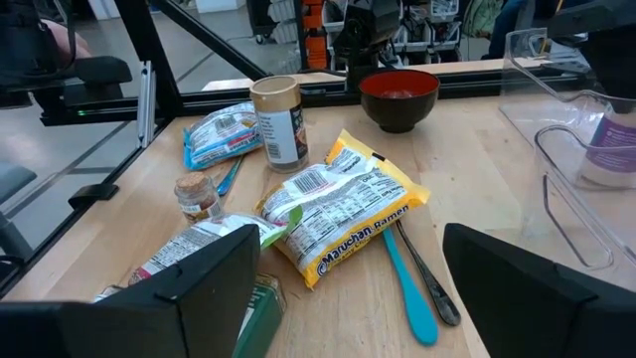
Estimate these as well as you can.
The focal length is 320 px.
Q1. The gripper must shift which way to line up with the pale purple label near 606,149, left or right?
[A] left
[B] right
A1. [B] right

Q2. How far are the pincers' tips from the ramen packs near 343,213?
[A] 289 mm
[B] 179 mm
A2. [B] 179 mm

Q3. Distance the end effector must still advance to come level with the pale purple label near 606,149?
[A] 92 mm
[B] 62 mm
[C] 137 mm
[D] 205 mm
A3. [D] 205 mm

